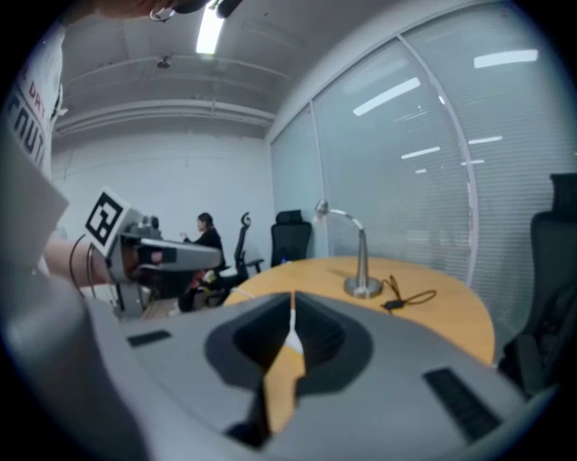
Which of the lamp seen at [361, 256] and the surface at [248, 195] is at the greater distance from the camera? Reply in plain English.
=> Ranking the lamp seen at [361, 256] and the surface at [248, 195] by depth, the farther comes out as the surface at [248, 195].
Estimate how far the surface at [256, 232] lies from the lamp seen at [361, 256] in the physical scene. Round it. Reply in plain English.
=> A string stretched from the lamp seen at [361, 256] to the surface at [256, 232] would measure 1.9 m.
How far does the surface at [258, 192] lie from the point of view of this shot? Round it. Reply in plain English.
=> The z-distance from the camera to the surface at [258, 192] is 2.2 m.
